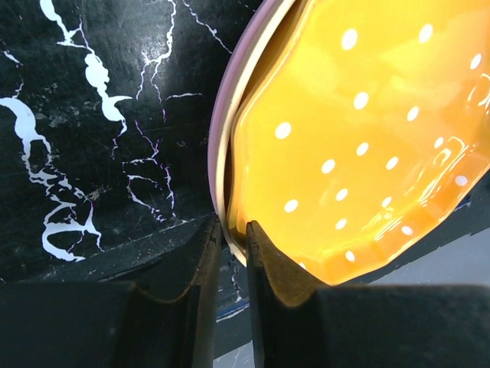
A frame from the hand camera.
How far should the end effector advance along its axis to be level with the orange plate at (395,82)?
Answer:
60 millimetres
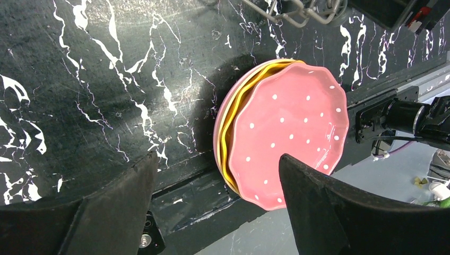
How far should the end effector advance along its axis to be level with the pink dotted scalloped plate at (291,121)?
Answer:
120 millimetres
